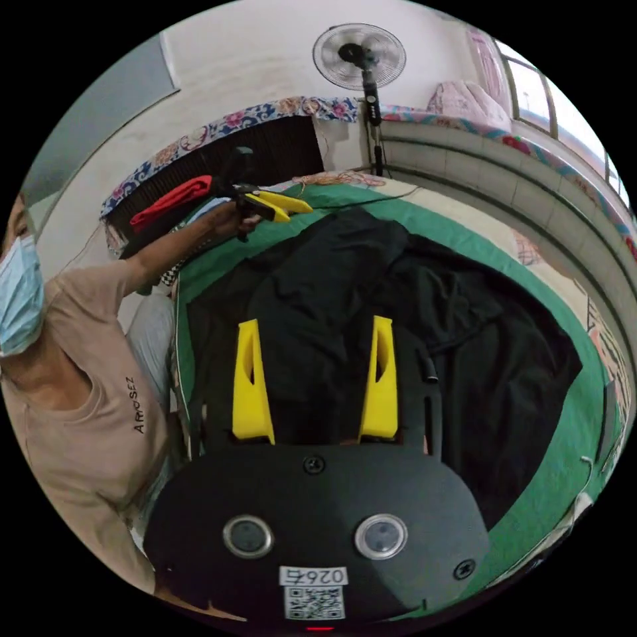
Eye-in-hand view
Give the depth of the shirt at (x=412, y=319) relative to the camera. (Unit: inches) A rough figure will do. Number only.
10
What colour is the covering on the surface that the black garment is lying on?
The black garment is lying on a green covering.
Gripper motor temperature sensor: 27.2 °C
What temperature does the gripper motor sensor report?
27.2 °C
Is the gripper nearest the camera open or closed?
The gripper is open, with its two jaws apart.
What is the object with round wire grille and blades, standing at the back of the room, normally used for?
It is a fan, used to move air and keep people cool.
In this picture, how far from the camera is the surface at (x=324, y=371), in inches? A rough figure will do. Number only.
10
